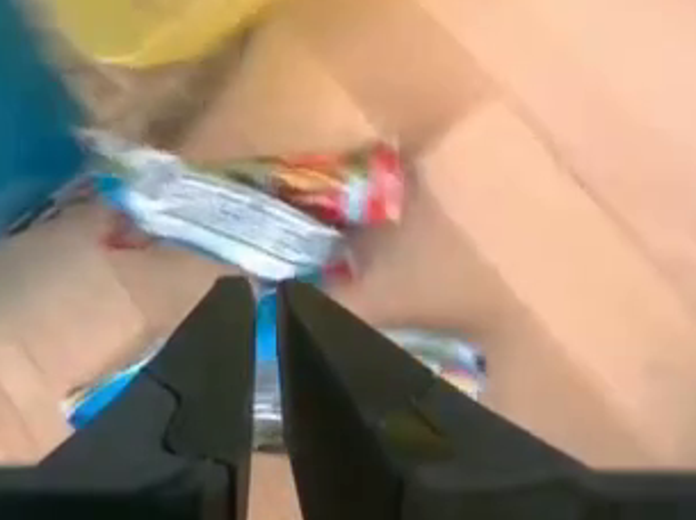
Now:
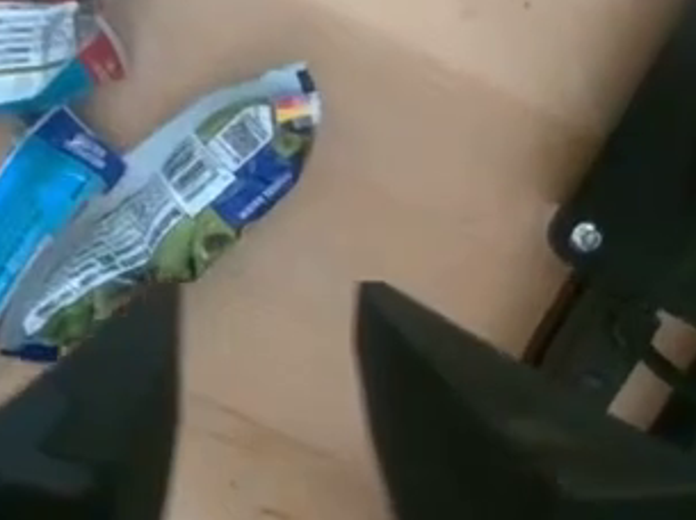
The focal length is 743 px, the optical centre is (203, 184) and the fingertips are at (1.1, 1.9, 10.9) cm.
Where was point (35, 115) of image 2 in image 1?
[276, 284]
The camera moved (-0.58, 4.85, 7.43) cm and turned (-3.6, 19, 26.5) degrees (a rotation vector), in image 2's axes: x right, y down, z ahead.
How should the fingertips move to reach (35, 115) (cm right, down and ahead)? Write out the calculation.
Same point in image 1: (276, 284)
Lens distortion: small
Without the rotation = (276, 284) rotated by (3.6, -19, -26.5) degrees = (62, 253)
Disparity in y = 253 - 115 = 138 px
Pixels from centre = 253 - 184 = 69 px
Depth = (focal length * move down - pixels from centre * move ahead) / disparity = (743 * 4.85 - 69 * 7.43) / 138 = (3603.55 - 512.67) / 138 = 3090.88 / 138 = 22.4 cm
Right of the camera = (x - centre x) * depth / focal length = (35 - 203) * 22.4 / 743 = -5.1 cm
Down from the camera = (y - centre y) * depth / focal length = (115 - 184) * 22.4 / 743 = -2.1 cm
Offset = (right, down, depth) - fingertips = (-5.1, -2.1, 22.4) - (1.1, 1.9, 10.9) = (-6.2, -4.0, 11.5) cm
Between the fingers? no
